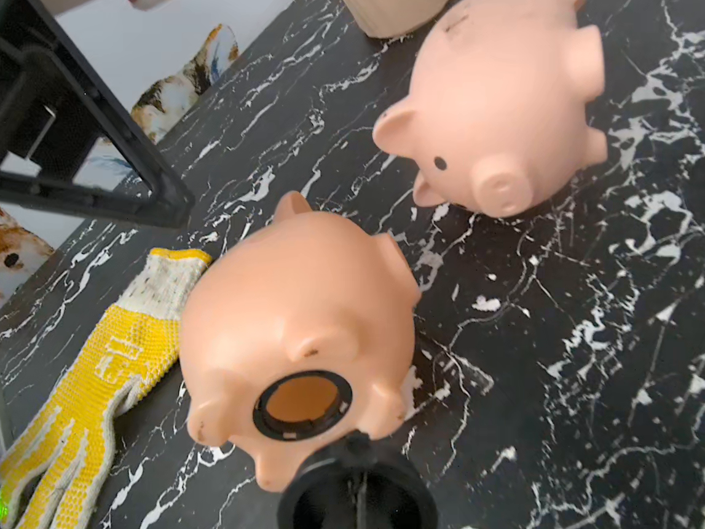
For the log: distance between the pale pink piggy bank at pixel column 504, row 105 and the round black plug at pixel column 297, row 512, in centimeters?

17 cm.

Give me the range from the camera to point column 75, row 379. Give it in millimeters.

330 mm.

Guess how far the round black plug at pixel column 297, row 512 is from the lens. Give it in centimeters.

9 cm.

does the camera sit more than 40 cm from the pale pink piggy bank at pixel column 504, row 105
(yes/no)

No.

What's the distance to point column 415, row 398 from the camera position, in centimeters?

22 cm.

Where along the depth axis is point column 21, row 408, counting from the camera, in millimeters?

360 mm.

